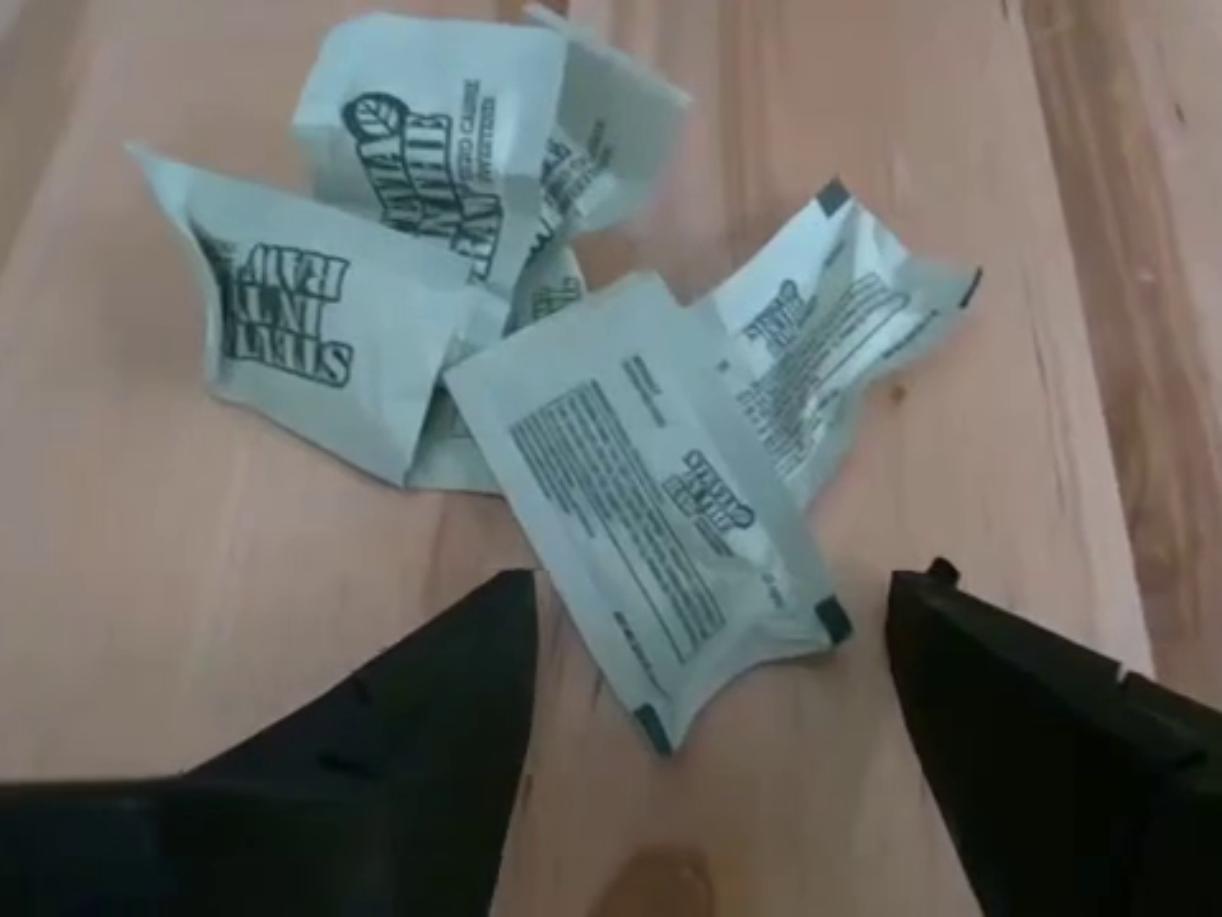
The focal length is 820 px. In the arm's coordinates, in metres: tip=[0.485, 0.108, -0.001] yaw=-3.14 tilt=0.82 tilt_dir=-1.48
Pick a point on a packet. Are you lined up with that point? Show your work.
Packet: at (650, 500)
Spot straight below the gripper: (726, 601)
Offset right in the image ≈ -0.010 m
Offset up in the image ≈ 0.013 m
Image right, in the arm's axes = (cos(yaw), sin(yaw)) = (cos(-3.14), sin(-3.14)) = (-1.000, -0.002)
Image up, in the arm's axes = (-sin(yaw), cos(yaw)) = (0.002, -1.000)
Move = offset right × image right + offset up × image up = -0.010 × (-1.000, -0.002) + 0.013 × (0.002, -1.000) = (0.010, -0.013) m
New position = tip + move = (0.485, 0.108) + (0.010, -0.013) = (0.495, 0.095) m
Length of the move = √(0.010² + (-0.013)²) = 0.016 m
Lined up (within 0.02 m)? 0.016 < 0.02, so yes
